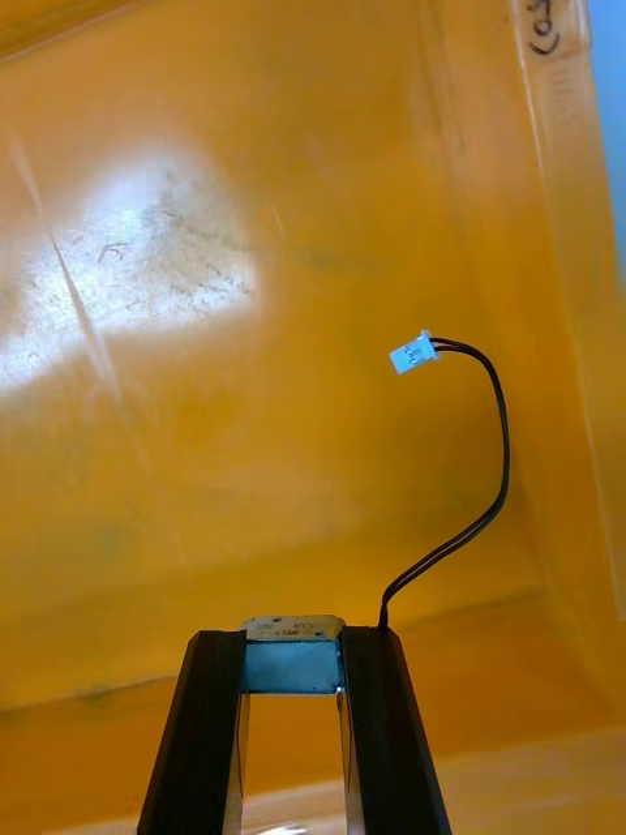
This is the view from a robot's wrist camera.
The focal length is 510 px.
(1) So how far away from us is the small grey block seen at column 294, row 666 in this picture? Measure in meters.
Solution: 0.099 m
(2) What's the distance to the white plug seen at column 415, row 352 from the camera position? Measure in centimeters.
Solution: 20.2 cm
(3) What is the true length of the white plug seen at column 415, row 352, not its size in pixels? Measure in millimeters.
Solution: 18 mm
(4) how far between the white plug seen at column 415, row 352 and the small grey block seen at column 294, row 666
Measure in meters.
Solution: 0.134 m
